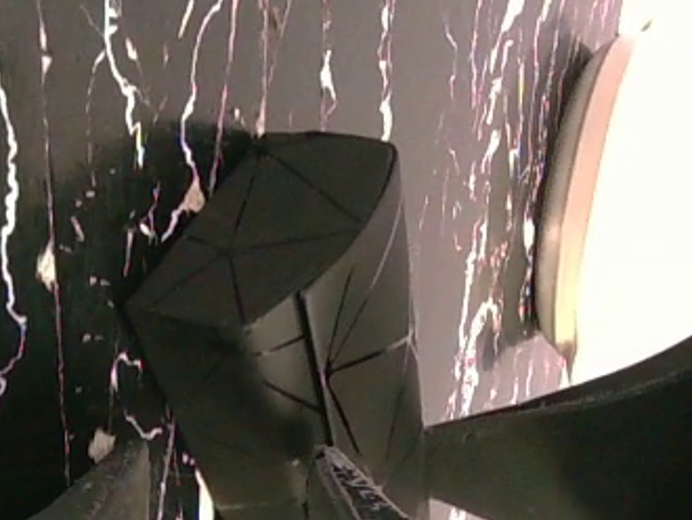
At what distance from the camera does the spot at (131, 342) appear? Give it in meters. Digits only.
0.142
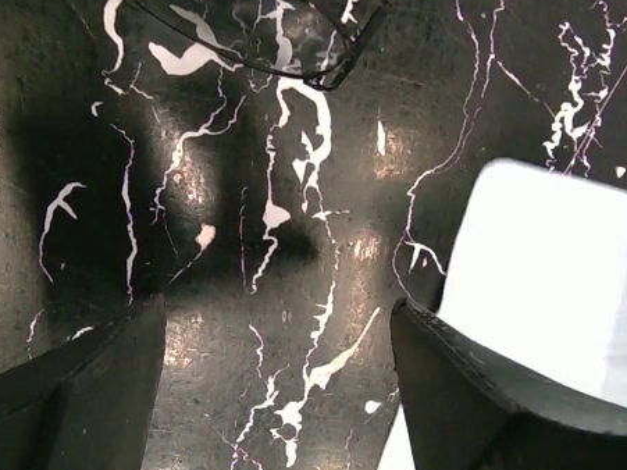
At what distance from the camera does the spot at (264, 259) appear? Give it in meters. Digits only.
0.162
